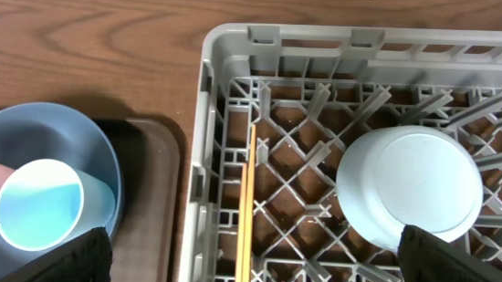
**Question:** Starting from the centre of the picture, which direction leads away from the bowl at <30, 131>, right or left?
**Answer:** right

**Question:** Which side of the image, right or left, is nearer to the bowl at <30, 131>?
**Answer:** left

